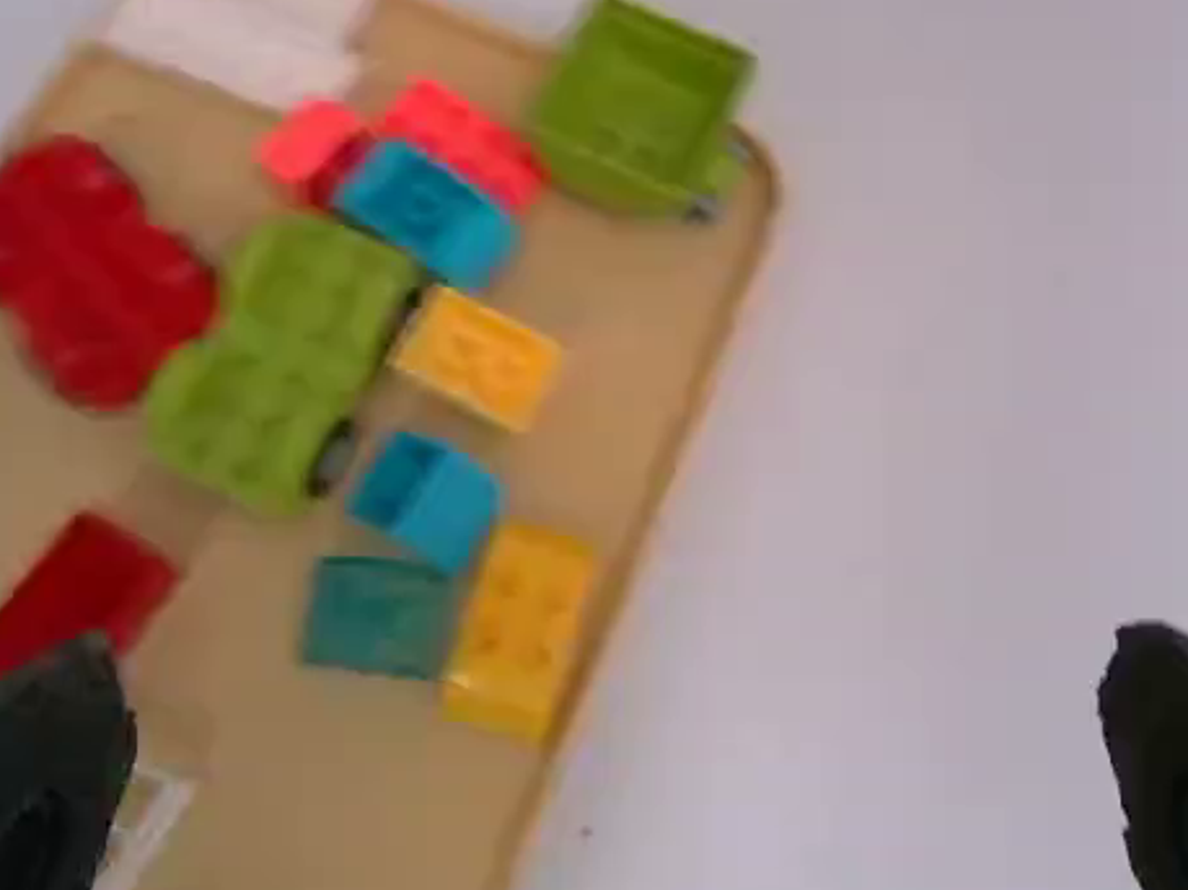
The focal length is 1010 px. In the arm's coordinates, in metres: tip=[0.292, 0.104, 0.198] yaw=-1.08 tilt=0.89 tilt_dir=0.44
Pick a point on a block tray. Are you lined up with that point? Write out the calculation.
Block tray: pixel (371, 800)
Spot straight below the gripper: (575, 755)
Error right in the picture ≈ -0.061 m
Error up in the picture ≈ -0.013 m
Picture right, in the arm's axes = (cos(yaw), sin(yaw)) = (cos(-1.08), sin(-1.08)) = (0.471, -0.882)
Picture up, in the arm's axes = (-sin(yaw), cos(yaw)) = (0.882, 0.471)
Move = error right × picture right + error up × picture up = -0.061 × (0.471, -0.882) + (-0.013) × (0.882, 0.471) = (-0.040, 0.048) m
Target = tip + move = (0.292, 0.104) + (-0.040, 0.048) = (0.252, 0.152) m
Length of the move = √((-0.040)² + 0.048²) = 0.062 m
Lined up (within 0.02 m)? 0.062 ≥ 0.02, so no
